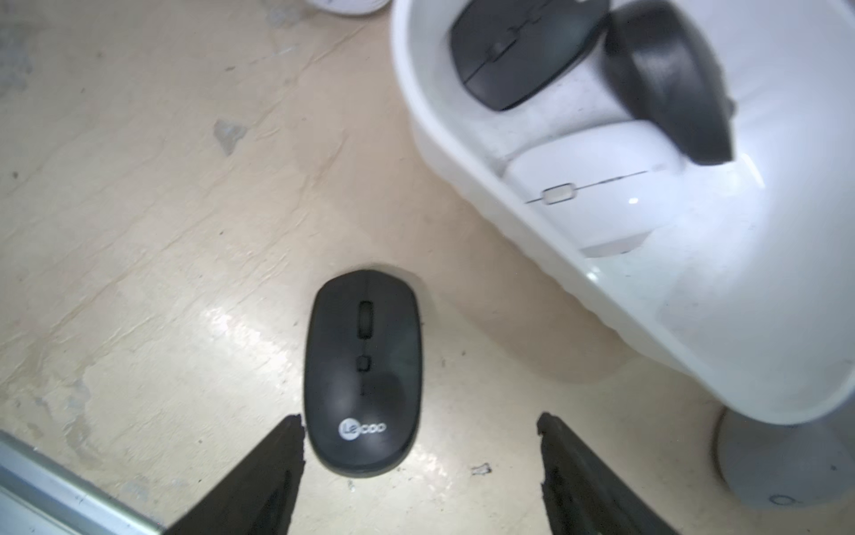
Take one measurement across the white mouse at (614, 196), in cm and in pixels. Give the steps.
Real span ≈ 6.7 cm
Edge pixels: (569, 135), (645, 237)
Apparent span = sqrt((645 - 569)^2 + (237 - 135)^2) = 127 px
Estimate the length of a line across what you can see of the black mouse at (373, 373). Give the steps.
Real span ≈ 5.7 cm
Edge pixels: (304, 370), (422, 376)
Apparent span = sqrt((422 - 304)^2 + (376 - 370)^2) = 118 px
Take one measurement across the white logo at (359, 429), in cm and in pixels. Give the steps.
Real span ≈ 2.2 cm
Edge pixels: (338, 429), (385, 429)
Apparent span = 385 - 338 = 47 px
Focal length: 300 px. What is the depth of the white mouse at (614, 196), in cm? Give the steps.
Distance from the camera = focal length * real span / apparent span = 300 * 6.7 / 127 = 15.8 cm
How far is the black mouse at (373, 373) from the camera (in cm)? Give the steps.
Distance from the camera = focal length * real span / apparent span = 300 * 5.7 / 118 = 14.5 cm
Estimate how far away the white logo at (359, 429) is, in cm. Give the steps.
Distance from the camera = focal length * real span / apparent span = 300 * 2.2 / 47 = 14.0 cm
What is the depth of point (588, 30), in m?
0.158
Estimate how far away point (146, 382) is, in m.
0.158
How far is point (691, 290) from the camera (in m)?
0.194
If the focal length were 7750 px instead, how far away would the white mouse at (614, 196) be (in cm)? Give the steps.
Distance from the camera = focal length * real span / apparent span = 7750 * 6.7 / 127 = 408.9 cm
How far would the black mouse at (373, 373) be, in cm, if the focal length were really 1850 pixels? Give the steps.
Distance from the camera = focal length * real span / apparent span = 1850 * 5.7 / 118 = 89.4 cm
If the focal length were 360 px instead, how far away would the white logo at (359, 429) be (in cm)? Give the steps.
Distance from the camera = focal length * real span / apparent span = 360 * 2.2 / 47 = 16.9 cm
